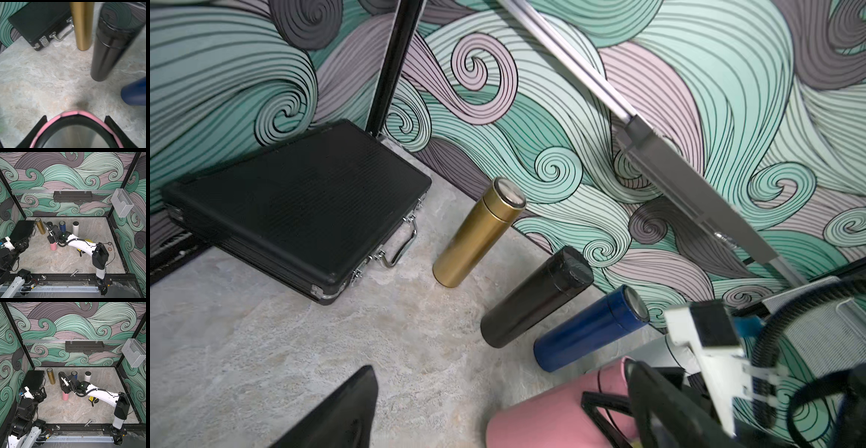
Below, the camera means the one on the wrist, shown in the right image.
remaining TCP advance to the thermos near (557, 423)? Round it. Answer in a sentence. Depth-wise, along the approach, the thermos near (557, 423) lies in front of the fingers by 9 cm.
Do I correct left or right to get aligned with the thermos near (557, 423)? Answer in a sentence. For alignment with the thermos near (557, 423), the direction of travel is right.
